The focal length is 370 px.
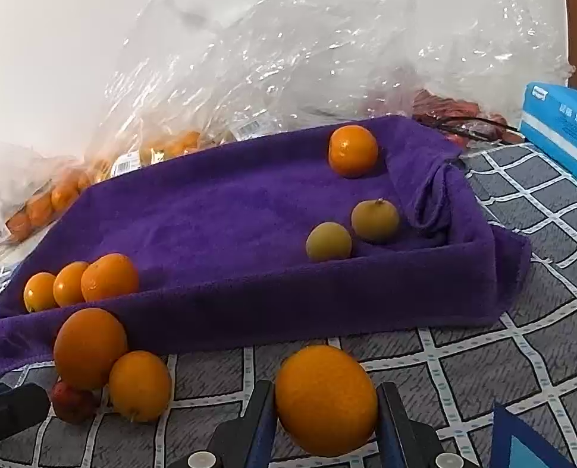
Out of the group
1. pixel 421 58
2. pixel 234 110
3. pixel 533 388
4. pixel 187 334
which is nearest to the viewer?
pixel 533 388

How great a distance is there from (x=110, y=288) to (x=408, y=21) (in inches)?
12.17

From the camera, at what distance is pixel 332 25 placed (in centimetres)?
28.8

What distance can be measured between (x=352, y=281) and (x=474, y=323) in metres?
0.060

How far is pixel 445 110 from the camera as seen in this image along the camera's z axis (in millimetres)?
339

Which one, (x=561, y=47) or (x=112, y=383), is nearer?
(x=112, y=383)

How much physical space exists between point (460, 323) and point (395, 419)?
0.267 ft

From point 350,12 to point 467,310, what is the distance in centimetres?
25.6

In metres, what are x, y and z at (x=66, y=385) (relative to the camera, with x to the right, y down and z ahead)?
(-0.116, 0.070, 0.151)

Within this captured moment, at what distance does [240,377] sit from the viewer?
0.161 meters

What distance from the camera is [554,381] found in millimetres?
111

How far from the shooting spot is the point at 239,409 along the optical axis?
144 mm

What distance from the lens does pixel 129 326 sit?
171 mm

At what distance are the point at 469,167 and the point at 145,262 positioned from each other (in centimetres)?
26.3

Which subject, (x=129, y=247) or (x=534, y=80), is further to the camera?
(x=534, y=80)

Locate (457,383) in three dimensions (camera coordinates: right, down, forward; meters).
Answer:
(0.068, 0.059, 0.128)

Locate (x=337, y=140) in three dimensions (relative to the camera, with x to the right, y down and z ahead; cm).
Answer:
(3.7, -7.5, 28.3)

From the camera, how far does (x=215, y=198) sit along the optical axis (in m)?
0.316

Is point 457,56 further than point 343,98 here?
Yes

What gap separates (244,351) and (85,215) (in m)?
0.248

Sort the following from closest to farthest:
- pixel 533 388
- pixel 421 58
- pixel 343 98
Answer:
pixel 533 388
pixel 343 98
pixel 421 58

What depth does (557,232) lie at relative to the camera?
18.5cm

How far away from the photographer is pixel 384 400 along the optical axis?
0.095 m
